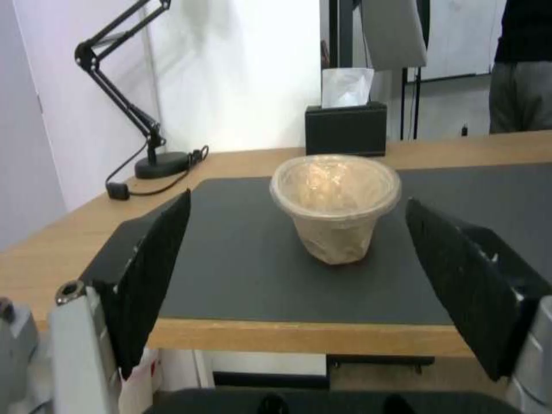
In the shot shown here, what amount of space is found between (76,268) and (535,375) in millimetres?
461

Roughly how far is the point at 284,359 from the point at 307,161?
88.0 cm

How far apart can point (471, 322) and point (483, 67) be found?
3.03 metres

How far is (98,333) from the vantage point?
68 mm

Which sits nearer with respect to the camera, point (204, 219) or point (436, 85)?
point (204, 219)

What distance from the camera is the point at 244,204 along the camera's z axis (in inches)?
20.01

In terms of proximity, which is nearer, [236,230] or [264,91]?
[236,230]

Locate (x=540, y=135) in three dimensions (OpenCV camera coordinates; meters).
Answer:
(0.657, -0.136, 0.684)

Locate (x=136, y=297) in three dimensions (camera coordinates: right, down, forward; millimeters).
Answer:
(-41, 20, 83)

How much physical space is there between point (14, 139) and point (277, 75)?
79.6 centimetres

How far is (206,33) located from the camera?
82.8cm

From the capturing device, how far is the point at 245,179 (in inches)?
24.74

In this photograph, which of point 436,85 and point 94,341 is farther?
point 436,85

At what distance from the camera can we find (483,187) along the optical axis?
0.46 m

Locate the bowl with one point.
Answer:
[336,204]

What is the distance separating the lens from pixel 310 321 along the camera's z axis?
259 mm

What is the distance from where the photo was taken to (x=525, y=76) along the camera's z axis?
95.4 centimetres

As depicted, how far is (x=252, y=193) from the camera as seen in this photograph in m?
0.55
